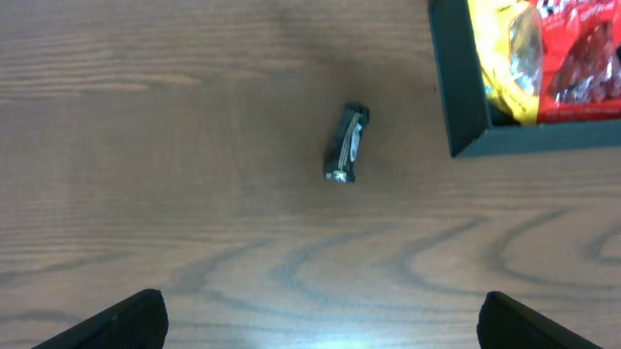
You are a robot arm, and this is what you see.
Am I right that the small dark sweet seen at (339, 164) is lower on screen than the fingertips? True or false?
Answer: False.
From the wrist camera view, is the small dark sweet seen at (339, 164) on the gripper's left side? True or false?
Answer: False.
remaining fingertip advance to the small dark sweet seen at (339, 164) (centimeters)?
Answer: 24.0 centimeters.
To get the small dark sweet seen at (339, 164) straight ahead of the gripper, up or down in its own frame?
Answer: Down.
